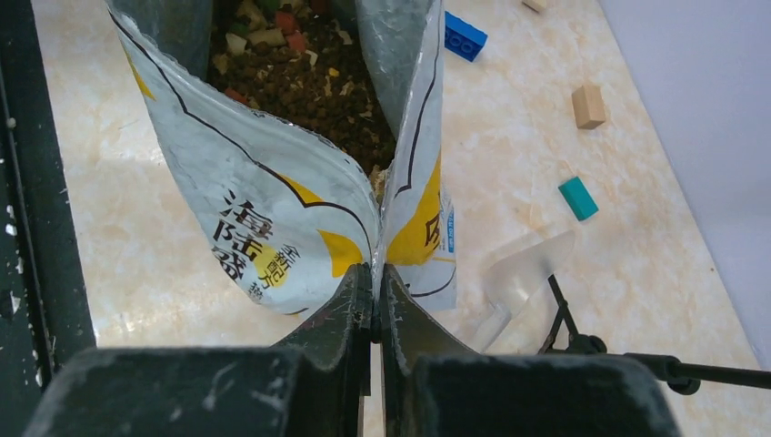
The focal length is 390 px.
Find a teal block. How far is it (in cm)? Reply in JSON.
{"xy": [574, 191], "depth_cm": 47.6}
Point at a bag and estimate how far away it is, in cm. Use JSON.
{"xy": [295, 223], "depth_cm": 15.8}
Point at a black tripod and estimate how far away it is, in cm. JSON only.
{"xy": [684, 375], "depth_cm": 27.2}
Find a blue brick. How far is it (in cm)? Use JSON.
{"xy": [464, 36], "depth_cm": 46.7}
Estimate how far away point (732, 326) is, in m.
0.504
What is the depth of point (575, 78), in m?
0.534
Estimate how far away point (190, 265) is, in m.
0.362
